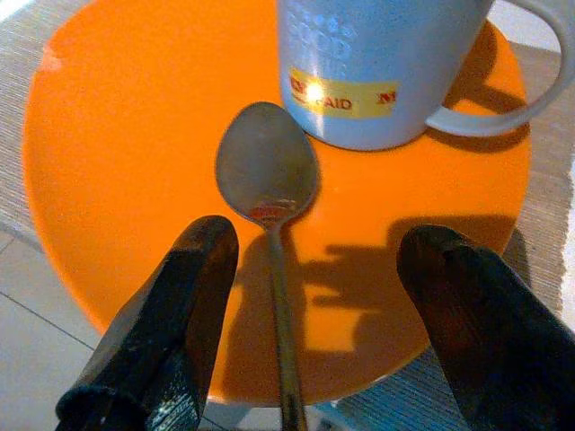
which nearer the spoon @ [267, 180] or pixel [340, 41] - Pixel [340, 41]
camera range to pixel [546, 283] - 13.6 cm
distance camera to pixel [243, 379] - 11.0 cm
